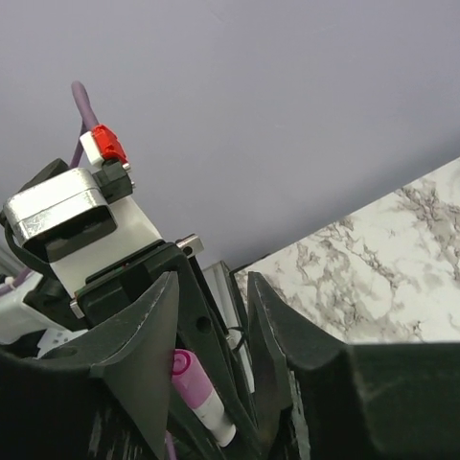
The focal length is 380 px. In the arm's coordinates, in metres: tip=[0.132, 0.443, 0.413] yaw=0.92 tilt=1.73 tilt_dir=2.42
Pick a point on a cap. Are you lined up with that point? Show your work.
Cap: at (189, 379)
Spot straight below the gripper: below the image
Gap right in the image ≈ -0.017 m
Gap up in the image ≈ -0.029 m (as if seen from straight overhead; perspective puts the point's pixel above the landing spot)
Image right, in the arm's axes = (cos(yaw), sin(yaw)) = (cos(0.92), sin(0.92)) = (0.606, 0.796)
Image up, in the arm's axes = (-sin(yaw), cos(yaw)) = (-0.796, 0.606)
Move = gap right · image right + gap up · image up = -0.017 · (0.606, 0.796) + (-0.029) · (-0.796, 0.606) = (0.013, -0.031) m
New position = tip + move = (0.132, 0.443) + (0.013, -0.031) = (0.145, 0.412) m
Distance to move = √(0.013² + (-0.031)²) = 0.034 m
Lined up (within 0.02 m)? 0.034 ≥ 0.02, so no
